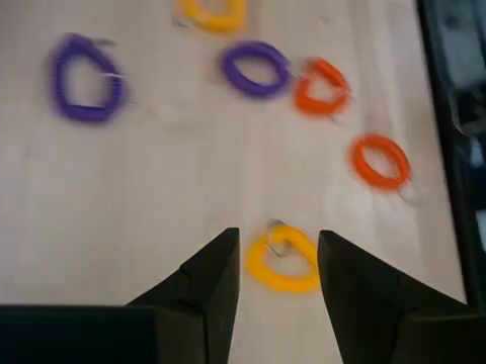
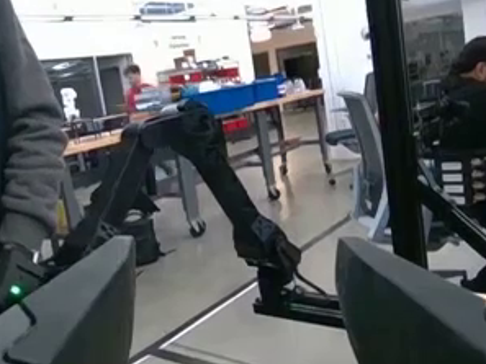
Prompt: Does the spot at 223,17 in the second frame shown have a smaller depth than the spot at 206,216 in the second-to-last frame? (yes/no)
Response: no

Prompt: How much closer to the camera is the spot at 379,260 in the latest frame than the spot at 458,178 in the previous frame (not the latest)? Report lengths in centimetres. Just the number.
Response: 21.1

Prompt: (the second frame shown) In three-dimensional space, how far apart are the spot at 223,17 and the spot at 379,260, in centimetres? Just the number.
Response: 552.8

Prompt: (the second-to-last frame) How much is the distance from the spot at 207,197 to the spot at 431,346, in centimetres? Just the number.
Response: 17.0

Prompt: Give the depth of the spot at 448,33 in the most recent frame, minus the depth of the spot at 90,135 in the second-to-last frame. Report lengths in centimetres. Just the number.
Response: 496.2

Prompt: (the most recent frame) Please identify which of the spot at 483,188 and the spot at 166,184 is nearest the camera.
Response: spot at 483,188

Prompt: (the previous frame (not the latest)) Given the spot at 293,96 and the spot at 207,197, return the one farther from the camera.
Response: spot at 293,96

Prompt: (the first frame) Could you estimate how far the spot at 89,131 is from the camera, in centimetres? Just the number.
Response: 19.5

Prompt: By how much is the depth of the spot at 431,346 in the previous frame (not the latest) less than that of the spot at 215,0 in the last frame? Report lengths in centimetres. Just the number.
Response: 526.8

